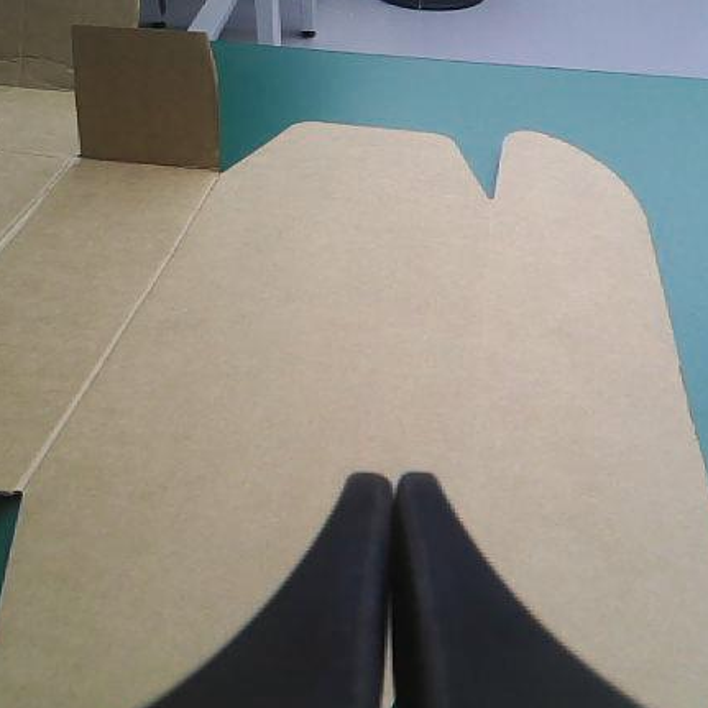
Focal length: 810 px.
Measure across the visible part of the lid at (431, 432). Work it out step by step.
True size ≈ 28.4 cm
Edge pixels: (60, 438), (692, 428)
Size in pixels = √((692 - 60)² + (438 - 428)²) = 632 px
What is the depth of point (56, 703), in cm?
26.2
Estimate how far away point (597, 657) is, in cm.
28.7
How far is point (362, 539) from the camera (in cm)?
9.7
